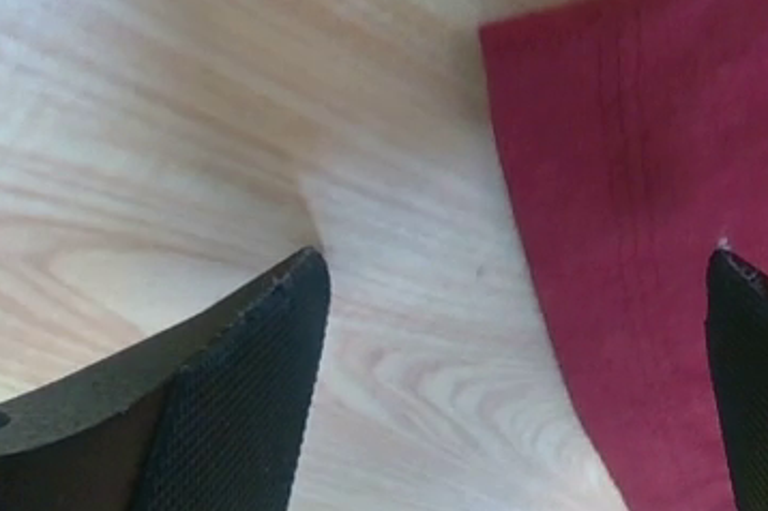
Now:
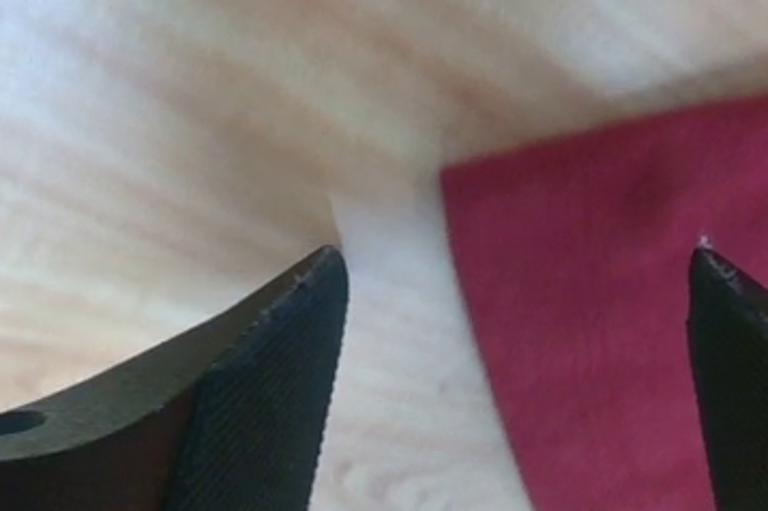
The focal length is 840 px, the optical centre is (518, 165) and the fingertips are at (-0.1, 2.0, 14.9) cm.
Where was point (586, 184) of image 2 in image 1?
[637, 47]
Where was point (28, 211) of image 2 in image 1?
[31, 68]
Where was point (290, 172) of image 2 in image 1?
[313, 30]
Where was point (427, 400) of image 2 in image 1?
[464, 285]
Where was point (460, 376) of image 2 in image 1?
[498, 260]
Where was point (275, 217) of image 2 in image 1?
[298, 84]
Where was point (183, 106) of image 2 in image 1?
out of view
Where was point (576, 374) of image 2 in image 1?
[620, 259]
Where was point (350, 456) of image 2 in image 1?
[382, 344]
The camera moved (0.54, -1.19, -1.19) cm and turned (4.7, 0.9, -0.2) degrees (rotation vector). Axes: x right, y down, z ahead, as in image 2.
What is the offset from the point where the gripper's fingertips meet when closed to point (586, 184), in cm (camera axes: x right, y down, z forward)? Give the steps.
Match in image 1: (637, 47)
Lens distortion: small
With the camera's turn undone = (637, 47) rotated by (-4.7, -0.9, 0.2) degrees = (623, 117)
Parallax in y = 117 - 184 = -67 px
Pixels from centre = 117 - 165 = -48 px
Depth = (focal length * move down - pixels from centre * move ahead) / parallax = (840 * (-1.19) - (-48) * (-1.19)) / (-67) = (-999.6 - 57.12) / (-67) = -1056.72 / (-67) = 15.8 cm
Right of the camera = (x - centre x) * depth / focal length = (586 - 518) * 15.8 / 840 = 1.3 cm
Down from the camera = (y - centre y) * depth / focal length = (184 - 165) * 15.8 / 840 = 0.4 cm
From the fingertips = (right, down, depth) - fingertips = (1.3, 0.4, 15.8) - (-0.1, 2.0, 14.9) = (1.4, -1.6, 0.9) cm
Between the fingers? no
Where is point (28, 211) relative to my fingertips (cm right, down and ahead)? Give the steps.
Match in image 1: (31, 68)
Lens distortion: small
With the camera's turn undone = (31, 68) rotated by (-4.7, -0.9, 0.2) degrees = (17, 135)
Parallax in y = 135 - 211 = -76 px
Pixels from centre = 135 - 165 = -30 px
Depth = (focal length * move down - pixels from centre * move ahead) / parallax = (840 * (-1.19) - (-30) * (-1.19)) / (-76) = (-999.6 - 35.7) / (-76) = -1035.3 / (-76) = 13.6 cm
Right of the camera = (x - centre x) * depth / focal length = (28 - 518) * 13.6 / 840 = -7.9 cm
Down from the camera = (y - centre y) * depth / focal length = (211 - 165) * 13.6 / 840 = 0.7 cm
From the fingertips = (right, down, depth) - fingertips = (-7.9, 0.7, 13.6) - (-0.1, 2.0, 14.9) = (-7.8, -1.3, -1.3) cm
Between the fingers? no
